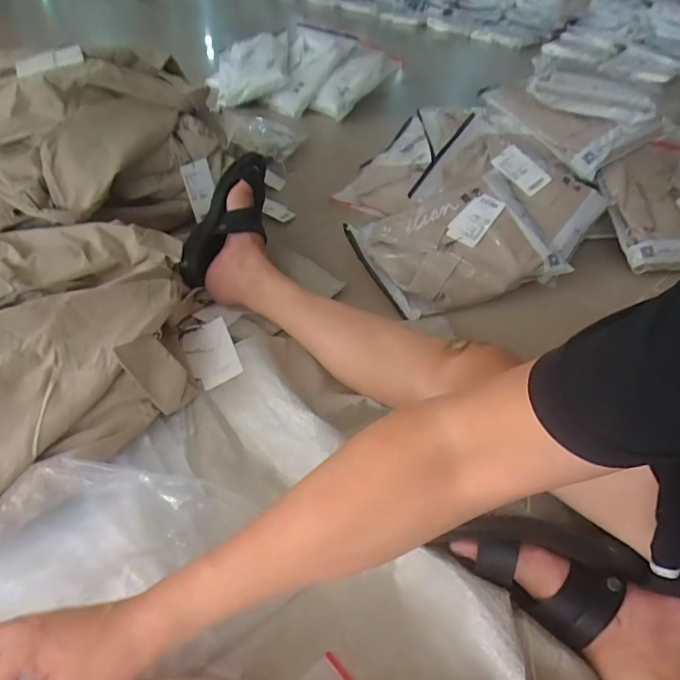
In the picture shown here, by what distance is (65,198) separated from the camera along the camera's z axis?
2.684 ft

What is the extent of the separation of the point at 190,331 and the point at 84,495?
0.293 meters

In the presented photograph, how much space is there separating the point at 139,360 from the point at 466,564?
0.464 metres

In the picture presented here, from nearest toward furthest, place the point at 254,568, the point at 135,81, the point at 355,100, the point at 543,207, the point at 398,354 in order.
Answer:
the point at 254,568
the point at 398,354
the point at 135,81
the point at 543,207
the point at 355,100

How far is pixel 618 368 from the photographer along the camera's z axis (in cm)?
29.4

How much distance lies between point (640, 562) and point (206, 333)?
62.4cm

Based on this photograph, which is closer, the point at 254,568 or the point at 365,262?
the point at 254,568

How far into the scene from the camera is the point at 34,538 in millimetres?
513

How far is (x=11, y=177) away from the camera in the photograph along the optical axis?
2.647 feet

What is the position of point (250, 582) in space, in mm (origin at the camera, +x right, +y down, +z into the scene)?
(-67, 181, 364)

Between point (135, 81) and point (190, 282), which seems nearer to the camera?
point (190, 282)

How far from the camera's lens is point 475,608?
0.461 metres

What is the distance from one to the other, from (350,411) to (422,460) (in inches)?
13.69

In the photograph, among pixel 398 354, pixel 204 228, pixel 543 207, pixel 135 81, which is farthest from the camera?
pixel 543 207

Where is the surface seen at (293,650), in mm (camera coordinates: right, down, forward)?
(-46, 304, 477)

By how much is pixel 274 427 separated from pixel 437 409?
1.126ft

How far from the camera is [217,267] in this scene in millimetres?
826

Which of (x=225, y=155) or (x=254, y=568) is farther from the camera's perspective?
(x=225, y=155)

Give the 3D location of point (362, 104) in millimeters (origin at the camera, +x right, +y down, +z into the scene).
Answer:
(86, -906, 1876)

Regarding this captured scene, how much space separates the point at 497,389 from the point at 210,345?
1.726ft

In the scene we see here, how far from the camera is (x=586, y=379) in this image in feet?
0.979

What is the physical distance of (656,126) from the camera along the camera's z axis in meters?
1.199

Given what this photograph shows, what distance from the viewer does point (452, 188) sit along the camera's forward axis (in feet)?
3.463
